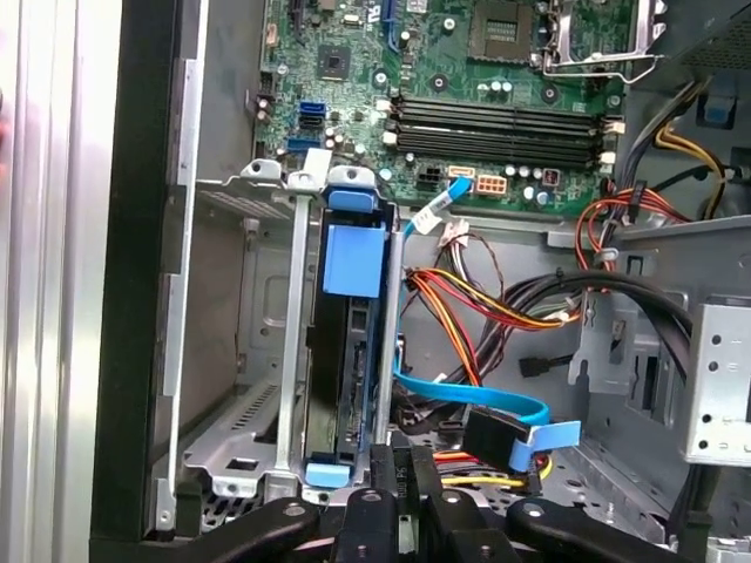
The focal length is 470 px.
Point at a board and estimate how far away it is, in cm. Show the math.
Position in the image: (330, 58)
Opposite edges: (263, 83), (606, 116)
Size in pixels = √((606 − 263)² + (116 − 83)²) = 345 px
True size ≈ 22.4 cm
Depth = focal length × true size ÷ size in pixels = 470 × 22.4 ÷ 345 = 30.5 cm
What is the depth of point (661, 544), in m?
0.171
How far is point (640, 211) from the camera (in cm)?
28.5
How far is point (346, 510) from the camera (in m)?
0.103
